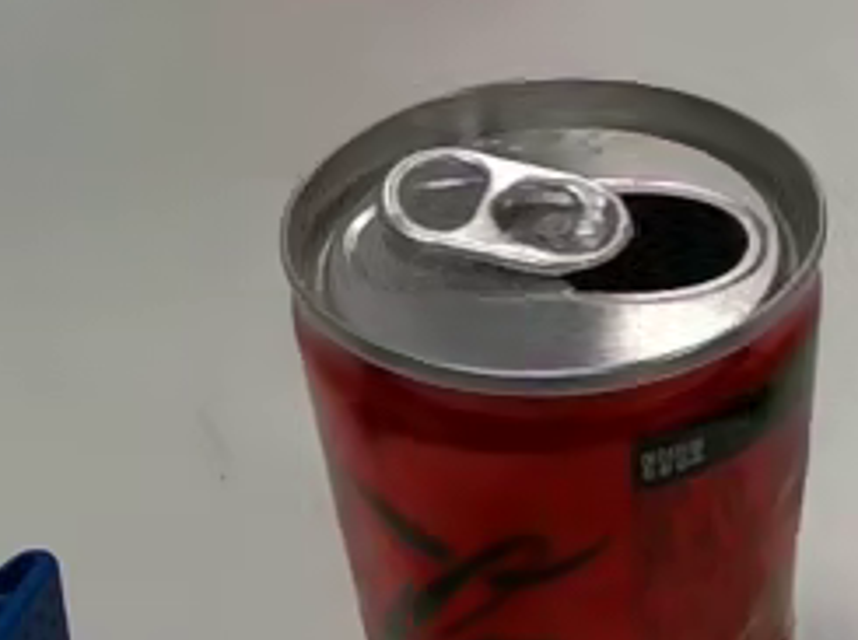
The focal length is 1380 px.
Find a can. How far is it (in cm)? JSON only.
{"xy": [562, 407], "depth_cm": 11.3}
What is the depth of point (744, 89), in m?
0.364
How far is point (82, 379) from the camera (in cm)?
27.5
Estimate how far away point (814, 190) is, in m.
0.133
